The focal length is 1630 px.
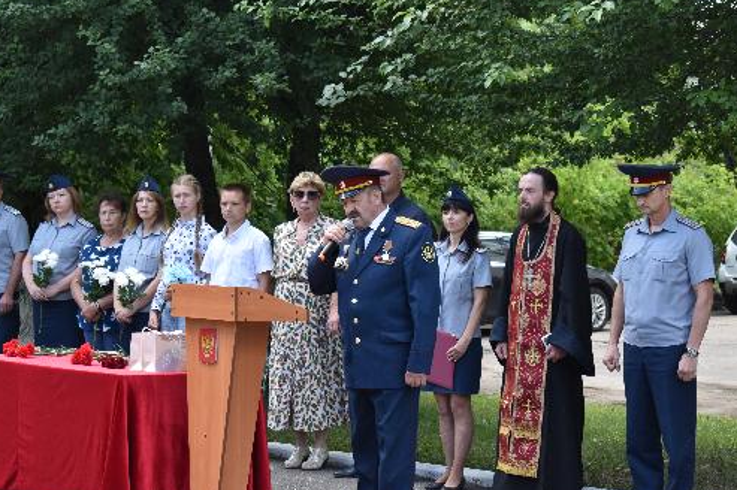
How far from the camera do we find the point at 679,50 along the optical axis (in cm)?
1010

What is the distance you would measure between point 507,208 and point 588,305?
2042 centimetres

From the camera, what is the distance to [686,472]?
9127 mm

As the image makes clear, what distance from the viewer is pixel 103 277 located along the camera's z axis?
10.9 metres

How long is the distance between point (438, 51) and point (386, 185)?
1.80 m

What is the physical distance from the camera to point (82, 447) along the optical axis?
8.99 meters

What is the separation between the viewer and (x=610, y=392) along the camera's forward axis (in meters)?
17.1

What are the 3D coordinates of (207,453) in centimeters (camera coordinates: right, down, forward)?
(-84, 108, 844)

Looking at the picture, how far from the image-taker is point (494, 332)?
34.6 ft

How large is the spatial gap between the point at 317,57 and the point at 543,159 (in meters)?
3.26

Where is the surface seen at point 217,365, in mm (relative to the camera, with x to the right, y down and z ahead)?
(-774, 617, 8345)

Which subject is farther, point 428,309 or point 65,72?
point 65,72

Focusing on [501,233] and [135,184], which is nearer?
[135,184]

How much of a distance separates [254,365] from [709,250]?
269cm

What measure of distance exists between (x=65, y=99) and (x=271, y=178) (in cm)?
346

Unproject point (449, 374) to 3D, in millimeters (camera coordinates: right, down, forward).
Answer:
(527, 844, 10624)

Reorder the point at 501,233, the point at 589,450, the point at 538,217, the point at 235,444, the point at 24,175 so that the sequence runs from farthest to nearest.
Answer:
the point at 501,233 → the point at 24,175 → the point at 589,450 → the point at 538,217 → the point at 235,444

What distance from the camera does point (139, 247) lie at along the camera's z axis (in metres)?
12.1

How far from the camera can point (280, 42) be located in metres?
14.0

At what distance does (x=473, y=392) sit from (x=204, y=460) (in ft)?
8.77

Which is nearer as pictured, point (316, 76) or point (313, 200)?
point (313, 200)

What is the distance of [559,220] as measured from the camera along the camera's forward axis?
10.3m

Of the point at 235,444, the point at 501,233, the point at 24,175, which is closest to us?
the point at 235,444
